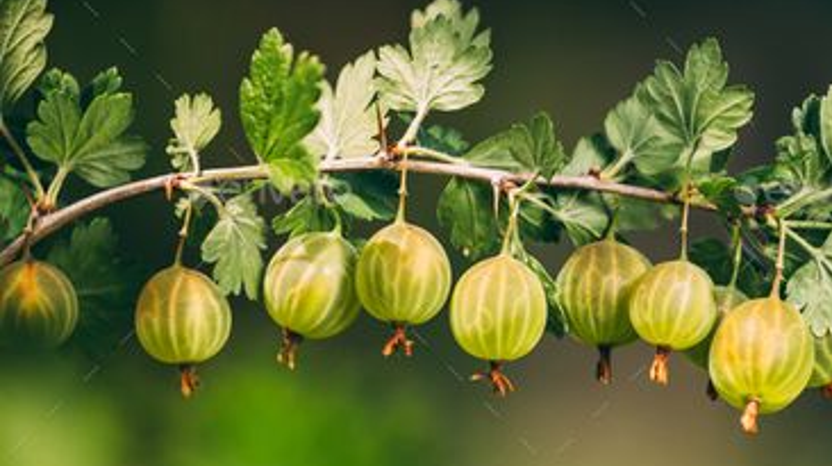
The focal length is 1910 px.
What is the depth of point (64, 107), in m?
0.339
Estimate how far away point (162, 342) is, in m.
0.348
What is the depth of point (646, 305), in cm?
34.2
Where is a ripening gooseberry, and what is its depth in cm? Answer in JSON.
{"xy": [601, 296], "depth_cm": 35.2}
